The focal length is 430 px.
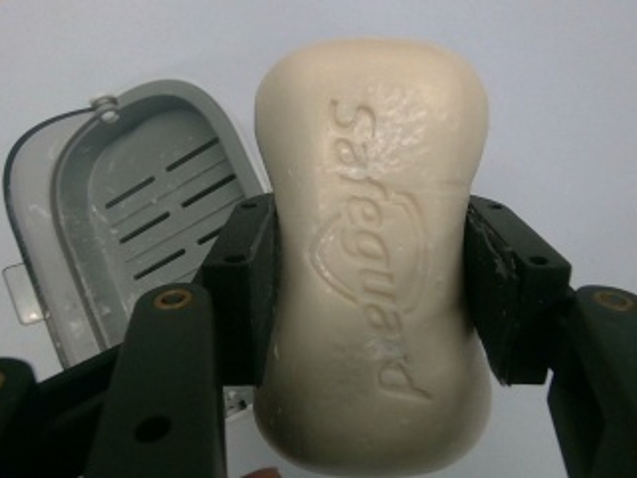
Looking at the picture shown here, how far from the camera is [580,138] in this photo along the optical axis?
0.689 ft

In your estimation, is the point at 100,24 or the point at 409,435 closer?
the point at 409,435

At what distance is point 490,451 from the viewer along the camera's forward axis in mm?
186

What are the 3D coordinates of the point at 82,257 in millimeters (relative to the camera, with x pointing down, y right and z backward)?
(7, -91, -172)

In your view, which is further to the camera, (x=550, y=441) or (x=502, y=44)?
(x=502, y=44)

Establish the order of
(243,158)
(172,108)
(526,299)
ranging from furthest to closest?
(172,108)
(243,158)
(526,299)

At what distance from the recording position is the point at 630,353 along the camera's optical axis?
54mm

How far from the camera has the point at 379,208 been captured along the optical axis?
7.5 cm

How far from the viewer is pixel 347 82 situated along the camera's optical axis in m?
0.07

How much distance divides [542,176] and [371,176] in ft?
0.55

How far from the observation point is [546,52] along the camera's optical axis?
218 mm

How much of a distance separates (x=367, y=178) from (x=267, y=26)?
18.0 centimetres

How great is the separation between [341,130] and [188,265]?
11.4cm

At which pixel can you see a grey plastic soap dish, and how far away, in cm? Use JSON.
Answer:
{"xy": [132, 212], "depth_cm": 17.8}

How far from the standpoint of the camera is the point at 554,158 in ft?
0.68

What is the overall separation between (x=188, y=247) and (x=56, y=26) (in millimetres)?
146

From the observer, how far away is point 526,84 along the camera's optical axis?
0.21 m

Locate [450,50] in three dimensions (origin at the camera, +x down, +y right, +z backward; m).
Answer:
(-0.097, 0.068, -0.218)
